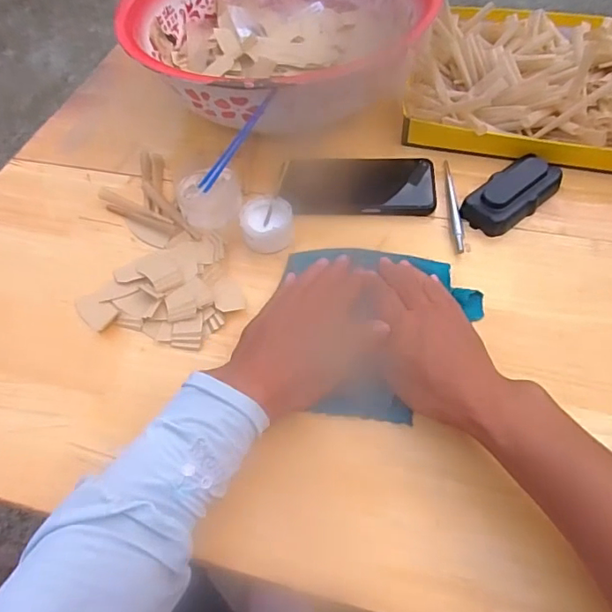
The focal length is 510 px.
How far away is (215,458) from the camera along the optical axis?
0.322 m

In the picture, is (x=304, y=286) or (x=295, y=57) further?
(x=295, y=57)

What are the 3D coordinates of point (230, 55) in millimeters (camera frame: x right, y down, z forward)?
(-95, -316, 620)

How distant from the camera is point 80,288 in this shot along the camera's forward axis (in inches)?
18.98

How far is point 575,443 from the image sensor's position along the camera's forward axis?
32.3 cm

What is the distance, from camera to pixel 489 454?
348 millimetres

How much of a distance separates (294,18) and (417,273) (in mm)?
425

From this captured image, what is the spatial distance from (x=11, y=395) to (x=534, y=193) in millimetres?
504

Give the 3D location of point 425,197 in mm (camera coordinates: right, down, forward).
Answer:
(123, -112, 517)

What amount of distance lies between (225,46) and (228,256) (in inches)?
12.41

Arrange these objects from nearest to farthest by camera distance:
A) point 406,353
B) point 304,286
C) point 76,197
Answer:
point 406,353
point 304,286
point 76,197

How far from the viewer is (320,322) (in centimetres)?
40.8

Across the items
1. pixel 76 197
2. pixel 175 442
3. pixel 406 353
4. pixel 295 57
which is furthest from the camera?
pixel 295 57

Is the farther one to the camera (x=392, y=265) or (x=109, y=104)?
(x=109, y=104)

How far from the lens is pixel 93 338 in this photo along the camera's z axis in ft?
1.471

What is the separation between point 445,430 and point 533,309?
156mm

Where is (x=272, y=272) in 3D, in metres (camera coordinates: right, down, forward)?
(-0.032, -0.032, 0.475)

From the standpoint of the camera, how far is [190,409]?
0.336m

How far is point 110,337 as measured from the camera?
0.448m

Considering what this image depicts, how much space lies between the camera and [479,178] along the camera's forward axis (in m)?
0.511

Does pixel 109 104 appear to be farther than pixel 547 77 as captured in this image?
Yes

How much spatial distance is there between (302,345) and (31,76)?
171.4 cm

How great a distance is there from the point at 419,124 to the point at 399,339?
0.850 feet
